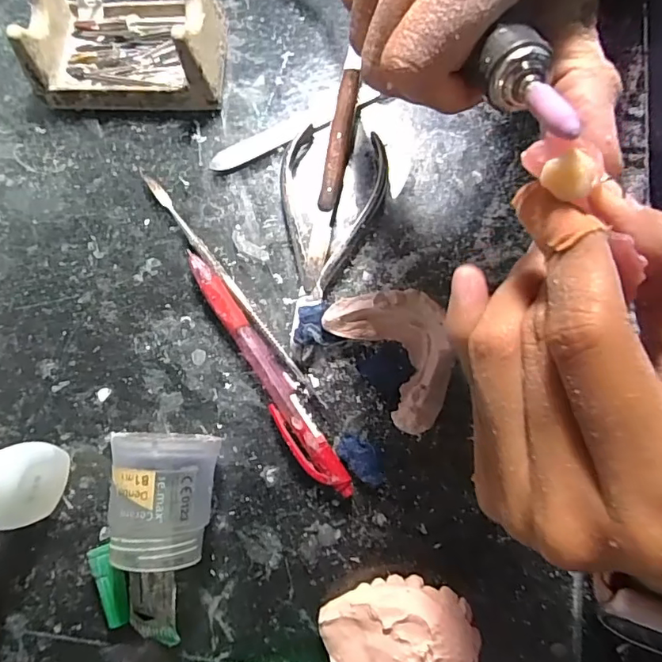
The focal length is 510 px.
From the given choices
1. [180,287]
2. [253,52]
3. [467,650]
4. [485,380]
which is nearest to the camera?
[485,380]

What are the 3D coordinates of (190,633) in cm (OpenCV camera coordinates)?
(-6.2, 13.3, 22.5)

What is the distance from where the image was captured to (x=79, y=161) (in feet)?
0.914

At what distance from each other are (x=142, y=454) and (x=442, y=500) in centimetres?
13.2

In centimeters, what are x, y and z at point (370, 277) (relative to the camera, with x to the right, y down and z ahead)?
(2.0, -2.7, 25.8)

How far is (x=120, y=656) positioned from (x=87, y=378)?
0.126 metres

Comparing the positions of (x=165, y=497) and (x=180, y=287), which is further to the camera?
(x=180, y=287)

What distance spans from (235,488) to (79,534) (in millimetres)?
75

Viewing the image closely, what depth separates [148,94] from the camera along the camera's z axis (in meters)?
0.275

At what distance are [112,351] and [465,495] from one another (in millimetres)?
183

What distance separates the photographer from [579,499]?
107mm

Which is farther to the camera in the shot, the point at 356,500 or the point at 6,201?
the point at 6,201

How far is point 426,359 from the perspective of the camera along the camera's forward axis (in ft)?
0.785

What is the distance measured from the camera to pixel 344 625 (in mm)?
208

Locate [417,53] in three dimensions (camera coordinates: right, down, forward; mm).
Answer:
(21, -69, 126)

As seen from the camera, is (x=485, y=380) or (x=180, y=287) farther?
(x=180, y=287)

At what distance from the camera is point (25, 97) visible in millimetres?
289

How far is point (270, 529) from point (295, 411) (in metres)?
0.055

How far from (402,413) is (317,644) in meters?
0.106

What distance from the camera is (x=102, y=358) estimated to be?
0.254m

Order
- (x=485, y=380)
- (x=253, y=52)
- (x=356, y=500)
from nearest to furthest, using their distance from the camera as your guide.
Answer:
(x=485, y=380) → (x=356, y=500) → (x=253, y=52)

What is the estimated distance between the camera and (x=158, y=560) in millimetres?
196

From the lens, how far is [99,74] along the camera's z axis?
0.280m
